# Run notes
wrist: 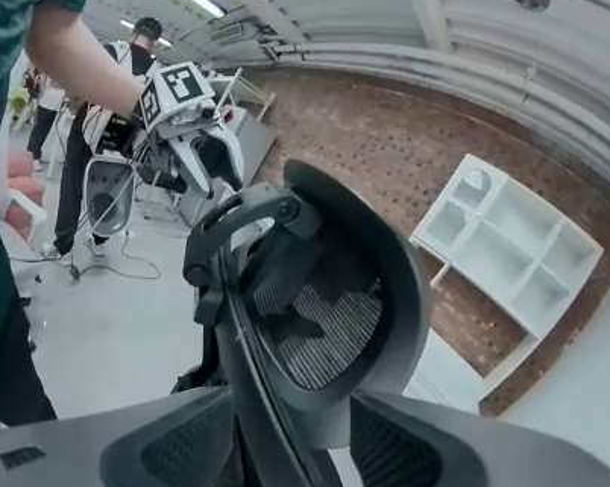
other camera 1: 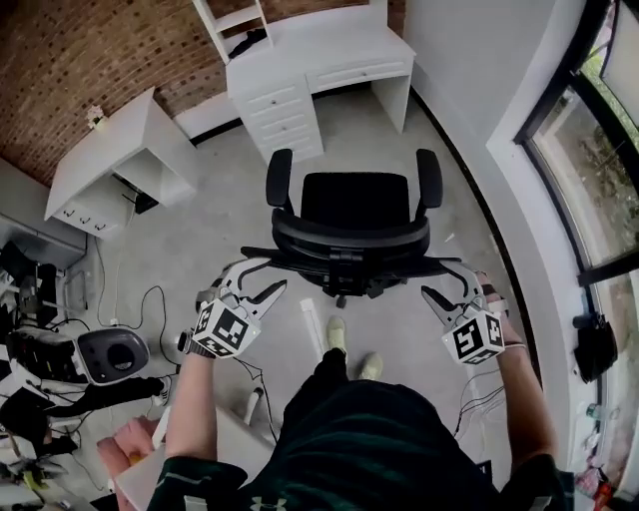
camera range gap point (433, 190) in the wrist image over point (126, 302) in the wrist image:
51.6 centimetres
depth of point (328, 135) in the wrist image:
236.5 centimetres
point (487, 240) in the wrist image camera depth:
131.9 centimetres
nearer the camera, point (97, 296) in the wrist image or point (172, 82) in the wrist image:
point (172, 82) in the wrist image
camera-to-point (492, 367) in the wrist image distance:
119.5 centimetres
